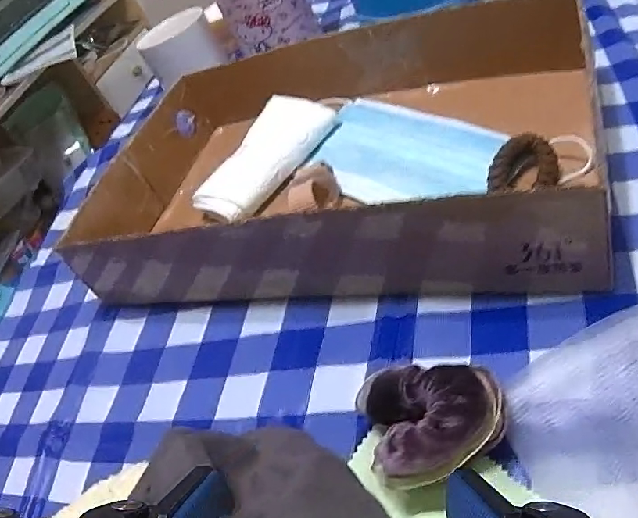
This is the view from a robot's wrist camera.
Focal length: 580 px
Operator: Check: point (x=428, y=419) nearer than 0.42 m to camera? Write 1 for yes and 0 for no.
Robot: 1
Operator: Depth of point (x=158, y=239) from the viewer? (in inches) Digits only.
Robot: 13
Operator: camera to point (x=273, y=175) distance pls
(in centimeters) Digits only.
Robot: 41
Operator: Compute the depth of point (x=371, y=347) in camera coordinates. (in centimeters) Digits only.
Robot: 29
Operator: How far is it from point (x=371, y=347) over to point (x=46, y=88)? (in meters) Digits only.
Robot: 1.14
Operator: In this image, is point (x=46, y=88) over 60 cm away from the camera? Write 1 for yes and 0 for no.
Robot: 1
